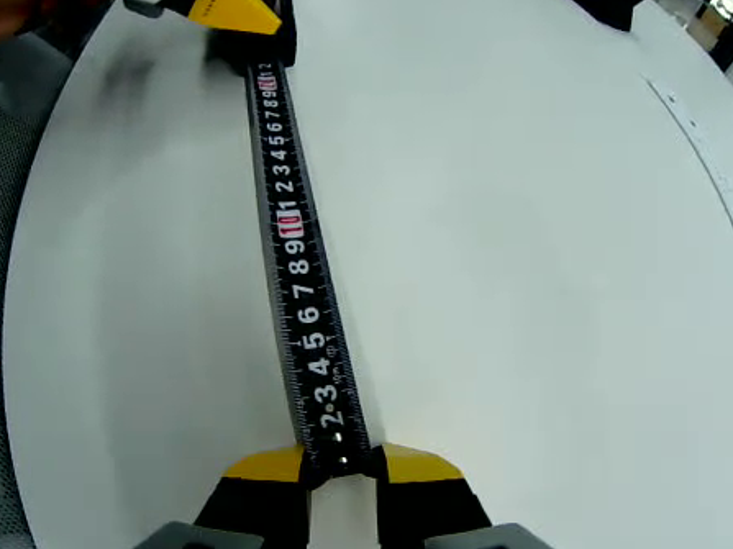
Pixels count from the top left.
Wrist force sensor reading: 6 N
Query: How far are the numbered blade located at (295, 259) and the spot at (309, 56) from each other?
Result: 15.3cm
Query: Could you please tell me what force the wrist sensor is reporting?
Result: 6 N
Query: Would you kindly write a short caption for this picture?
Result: Gripper holding an extended measuring tape
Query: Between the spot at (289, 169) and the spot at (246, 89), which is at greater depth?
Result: The spot at (246, 89)
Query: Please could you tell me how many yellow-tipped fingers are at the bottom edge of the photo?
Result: Two
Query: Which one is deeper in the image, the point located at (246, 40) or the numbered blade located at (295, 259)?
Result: The point located at (246, 40)
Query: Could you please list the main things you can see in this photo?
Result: Measuring tape, gripper fingers, white table
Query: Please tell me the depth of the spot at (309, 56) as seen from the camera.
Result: 19.5cm
